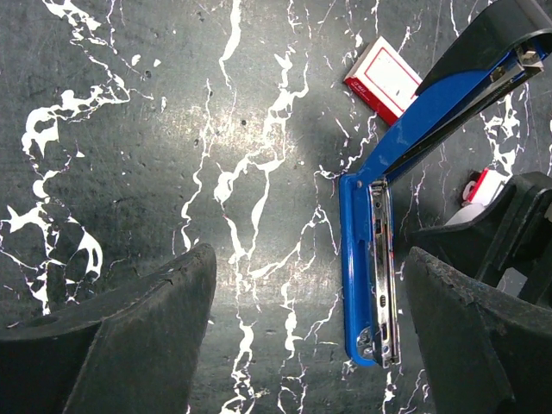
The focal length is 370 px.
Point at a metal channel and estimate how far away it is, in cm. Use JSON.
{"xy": [386, 341], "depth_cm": 27.2}
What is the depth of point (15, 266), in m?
0.208
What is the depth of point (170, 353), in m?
0.103
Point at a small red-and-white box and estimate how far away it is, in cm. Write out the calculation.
Position in the image: (384, 81)
Edges: (365, 101), (404, 60)
Apparent span = √((404 - 365)² + (101 - 60)²) = 57 px
True span ≈ 4.1 cm
Distance = focal length × true span / apparent span = 370 × 4.1 / 57 = 26.6 cm
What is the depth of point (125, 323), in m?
0.079
